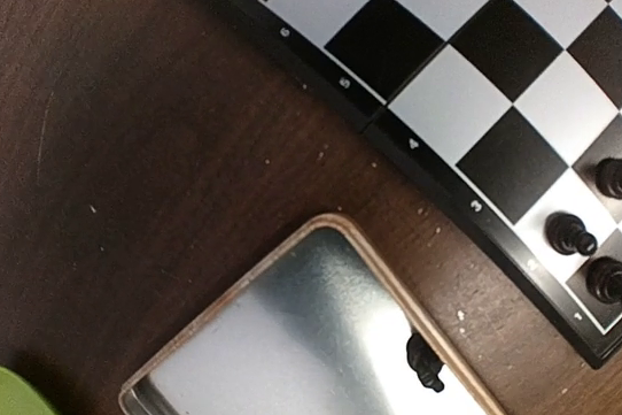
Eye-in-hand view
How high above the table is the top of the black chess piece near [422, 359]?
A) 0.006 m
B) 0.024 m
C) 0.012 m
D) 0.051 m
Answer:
B) 0.024 m
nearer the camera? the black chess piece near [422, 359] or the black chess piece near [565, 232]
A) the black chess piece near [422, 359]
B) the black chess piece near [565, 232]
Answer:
B) the black chess piece near [565, 232]
